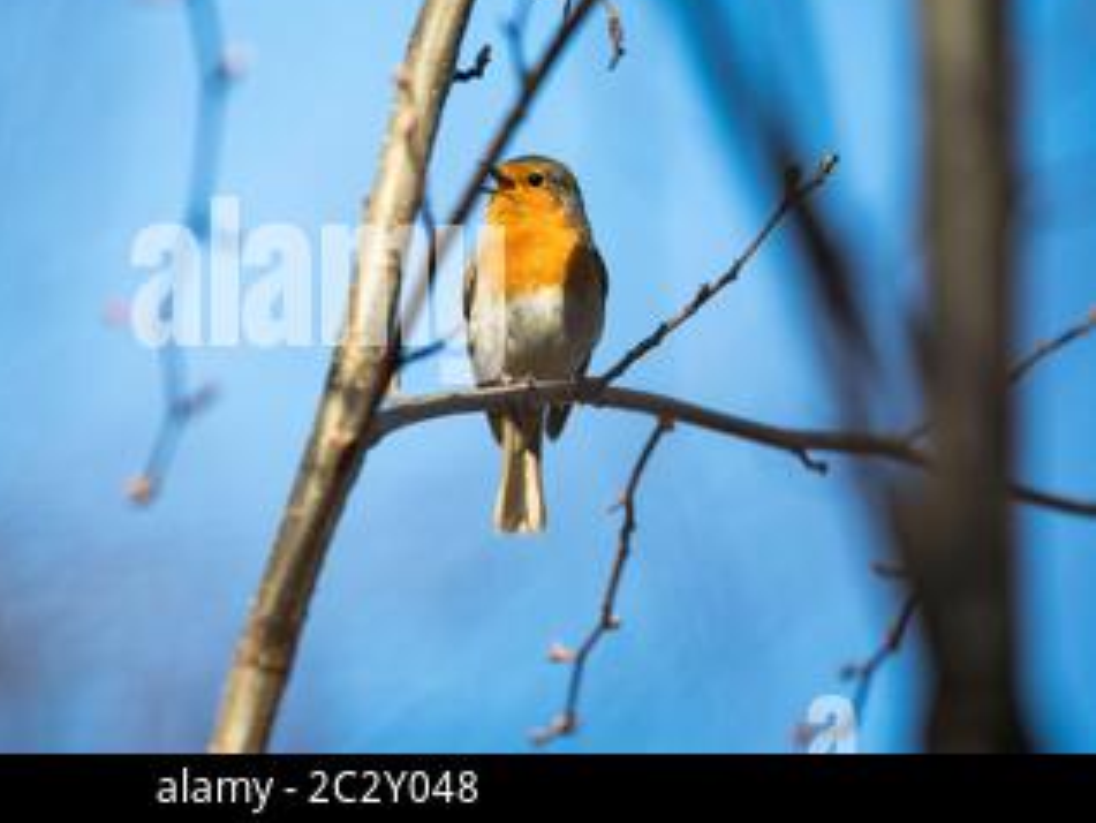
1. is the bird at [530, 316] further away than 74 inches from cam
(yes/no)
no
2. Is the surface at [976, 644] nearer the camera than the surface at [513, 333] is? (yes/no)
yes
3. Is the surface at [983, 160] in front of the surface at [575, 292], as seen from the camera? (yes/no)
yes
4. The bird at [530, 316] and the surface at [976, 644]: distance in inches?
around 22.5 inches
